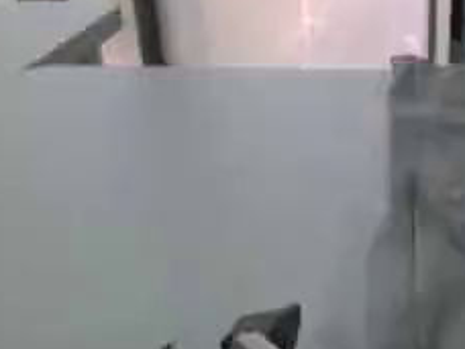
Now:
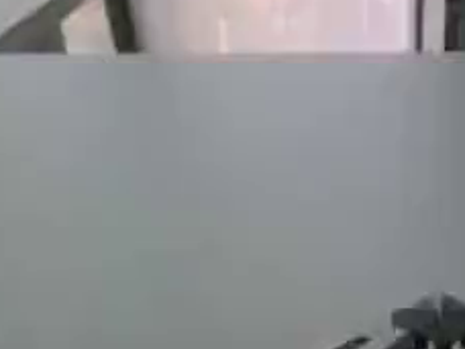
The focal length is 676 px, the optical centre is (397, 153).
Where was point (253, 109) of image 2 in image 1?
[263, 110]
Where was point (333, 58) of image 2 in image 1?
[335, 73]
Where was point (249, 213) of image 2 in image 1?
[254, 185]
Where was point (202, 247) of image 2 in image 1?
[214, 208]
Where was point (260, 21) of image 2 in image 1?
[282, 59]
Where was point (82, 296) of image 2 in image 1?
[116, 239]
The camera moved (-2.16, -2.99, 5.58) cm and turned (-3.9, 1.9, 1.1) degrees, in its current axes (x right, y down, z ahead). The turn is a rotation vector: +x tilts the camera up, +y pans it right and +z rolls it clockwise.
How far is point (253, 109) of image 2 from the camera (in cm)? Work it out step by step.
Match in image 1: (263, 110)
Lens distortion: small
Without the rotation = (263, 110) rotated by (3.9, -1.9, -1.1) degrees = (237, 66)
Shift in y = 66 - 109 = -43 px
Pixels from centre = 66 - 153 = -87 px
Depth = (focal length · move down - pixels from centre · move ahead) / shift = (676 · (-2.99) - (-87) · 5.58) / (-43) = (-2021.24 - (-485.46)) / (-43) = -1535.78 / (-43) = 35.7 cm
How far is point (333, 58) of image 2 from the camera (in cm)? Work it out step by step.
Match in image 1: (335, 73)
Lens distortion: small
Without the rotation = (335, 73) rotated by (3.9, -1.9, -1.1) degrees = (310, 27)
Shift in y = 27 - 58 = -31 px
Pixels from centre = 27 - 153 = -126 px
Depth = (focal length · move down - pixels from centre · move ahead) / shift = (676 · (-2.99) - (-126) · 5.58) / (-31) = (-2021.24 - (-703.08)) / (-31) = -1318.16 / (-31) = 42.5 cm
